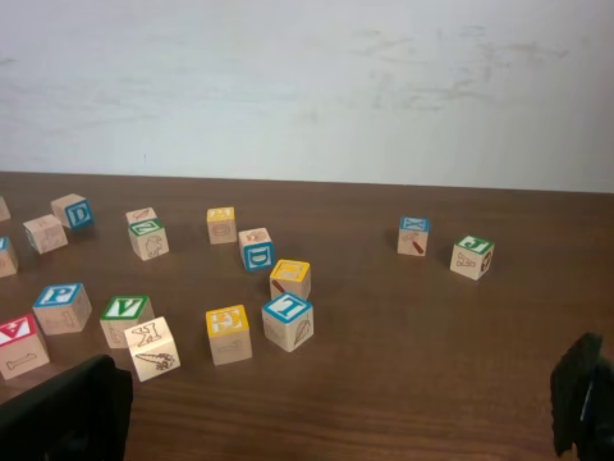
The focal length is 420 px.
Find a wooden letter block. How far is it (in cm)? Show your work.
Position in the image: (15, 345)
Edge pixels: (7, 323), (26, 371)
Span in the image = sqrt((26 - 7)^2 + (371 - 323)^2) = 52 px
Actual span ≈ 4.0 cm
Depth = focal length * actual span / span in the image = 420 * 4.0 / 52 = 32.3 cm
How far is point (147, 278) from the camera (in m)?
0.429
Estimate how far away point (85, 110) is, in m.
0.634
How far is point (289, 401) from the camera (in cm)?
29.5
